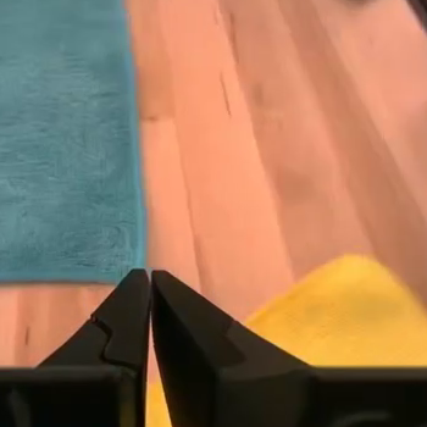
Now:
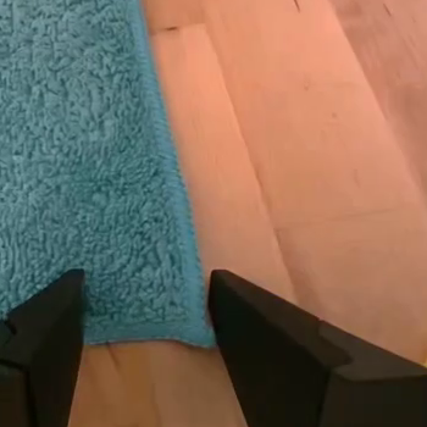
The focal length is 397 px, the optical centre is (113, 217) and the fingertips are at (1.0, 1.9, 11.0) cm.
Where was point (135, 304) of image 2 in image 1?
[107, 263]
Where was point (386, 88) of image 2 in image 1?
[271, 168]
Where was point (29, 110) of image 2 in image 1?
[64, 153]
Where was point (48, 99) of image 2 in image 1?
[75, 148]
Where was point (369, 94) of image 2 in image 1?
[261, 171]
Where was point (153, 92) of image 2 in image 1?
[136, 153]
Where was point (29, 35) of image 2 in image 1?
[69, 111]
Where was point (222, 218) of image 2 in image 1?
[164, 226]
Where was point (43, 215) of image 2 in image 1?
[63, 210]
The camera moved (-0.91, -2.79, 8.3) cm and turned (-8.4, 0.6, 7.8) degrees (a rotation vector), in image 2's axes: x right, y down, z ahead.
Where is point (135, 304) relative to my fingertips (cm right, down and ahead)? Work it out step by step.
Match in image 1: (107, 263)
Lens distortion: small
Corrected for the turn = (107, 263) rotated by (8.4, -0.6, -7.8) degrees = (105, 205)
Shift in y = 205 − 304 = -99 px
Pixels from centre = 205 − 217 = -12 px
Depth = (focal length × move down − pixels from centre × move ahead) / shift = (397 × (-2.79) − (-12) × 8.3) / (-99) = (-1107.63 − (-99.6)) / (-99) = -1008.03 / (-99) = 10.2 cm
Right of the camera = (x − centre x) × depth / focal length = (135 − 113) × 10.2 / 397 = 0.6 cm
Down from the camera = (y − centre y) × depth / focal length = (304 − 217) × 10.2 / 397 = 2.2 cm
Offset = (right, down, depth) − fingertips = (0.6, 2.2, 10.2) − (1.0, 1.9, 11.0) = (-0.4, 0.3, -0.8) cm
Is that point where the fingertips would close? yes
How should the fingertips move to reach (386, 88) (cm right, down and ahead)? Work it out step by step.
Match in image 1: (271, 168)
Lens distortion: small
Corrected for the turn = (271, 168) rotated by (8.4, -0.6, -7.8) degrees = (259, 86)
Shift in x = 259 − 386 = -127 px
Pixels from centre = 259 − 113 = 146 px
Depth = (focal length × move right − pixels from centre × move ahead) / shift = (397 × (-0.91) − 146 × 8.3) / (-127) = (-361.27 − 1211.8) / (-127) = -1573.07 / (-127) = 12.4 cm
Right of the camera ≈ 8.7 cm
Down from the camera ≈ -4.1 cm
Offset = (right, down, depth) − fingertips = (8.7, -4.1, 12.4) − (1.0, 1.9, 11.0) = (7.7, -6.0, 1.4) cm
Is that point where the fingertips would close? no
